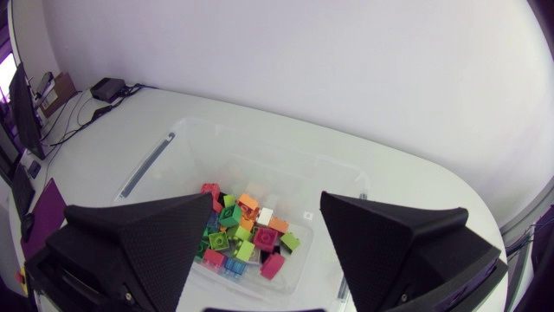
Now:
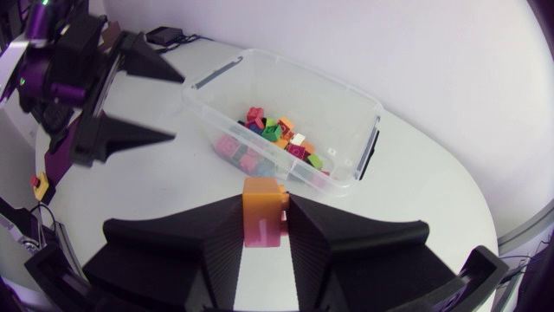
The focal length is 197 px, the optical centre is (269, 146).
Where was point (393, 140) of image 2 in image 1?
[376, 176]
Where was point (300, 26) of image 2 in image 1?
[247, 60]
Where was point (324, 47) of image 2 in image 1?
[278, 80]
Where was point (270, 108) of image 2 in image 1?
[226, 181]
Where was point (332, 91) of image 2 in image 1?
[297, 163]
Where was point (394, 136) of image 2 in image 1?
[376, 170]
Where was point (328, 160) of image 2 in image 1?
[306, 229]
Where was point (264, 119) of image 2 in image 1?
[221, 196]
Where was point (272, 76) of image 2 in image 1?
[216, 150]
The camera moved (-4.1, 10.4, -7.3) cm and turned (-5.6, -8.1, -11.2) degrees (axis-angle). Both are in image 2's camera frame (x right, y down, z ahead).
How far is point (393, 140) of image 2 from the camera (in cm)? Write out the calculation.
Same point in image 1: (376, 176)
Lens distortion: too large to triangulate
Estimated depth ≈ 46.4 cm
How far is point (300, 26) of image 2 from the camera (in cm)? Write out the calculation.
Same point in image 1: (247, 60)
Lens distortion: too large to triangulate
Estimated depth ≈ 53.6 cm
